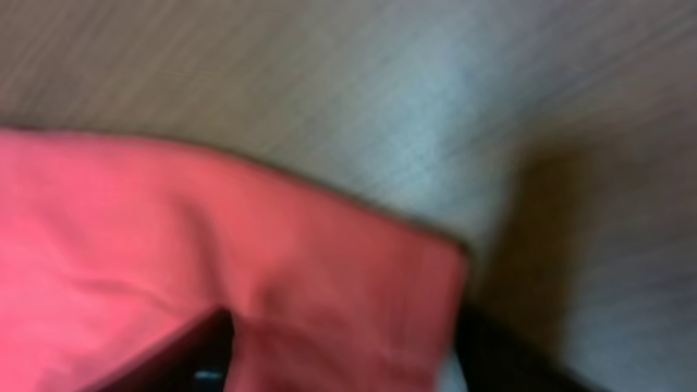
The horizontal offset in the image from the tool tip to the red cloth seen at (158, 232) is 68 millimeters left.
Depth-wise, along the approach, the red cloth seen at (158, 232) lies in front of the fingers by 38 millimeters.
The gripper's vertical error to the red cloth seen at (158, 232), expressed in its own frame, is 6 millimeters up.
